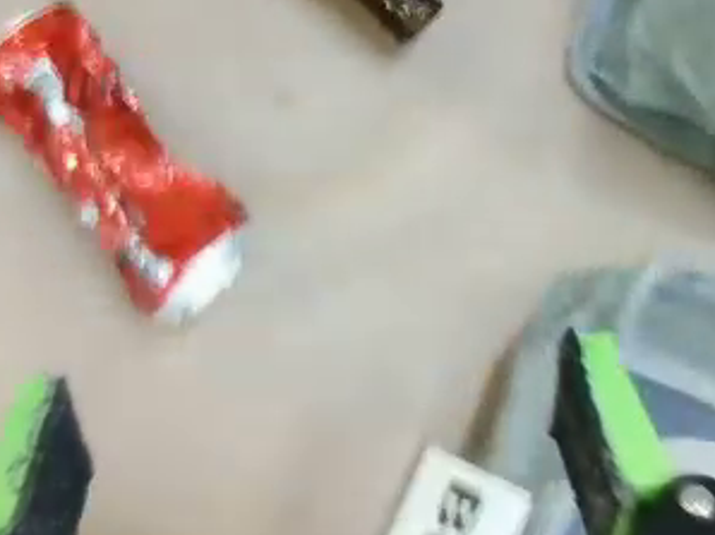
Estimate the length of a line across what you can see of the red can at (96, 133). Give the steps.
True span: about 12.8 cm
Edges: (13, 22), (217, 292)
Span in pixels = sqrt((217 - 13)^2 + (292 - 22)^2) = 338 px
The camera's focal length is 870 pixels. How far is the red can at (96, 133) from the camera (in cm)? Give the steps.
Distance from the camera = focal length * true span / span in pixels = 870 * 12.8 / 338 = 32.9 cm
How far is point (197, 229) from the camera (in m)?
0.311
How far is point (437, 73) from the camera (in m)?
0.373
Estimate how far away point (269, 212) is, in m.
0.355
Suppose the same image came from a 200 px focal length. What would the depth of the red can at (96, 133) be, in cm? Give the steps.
Distance from the camera = focal length * true span / span in pixels = 200 * 12.8 / 338 = 7.6 cm
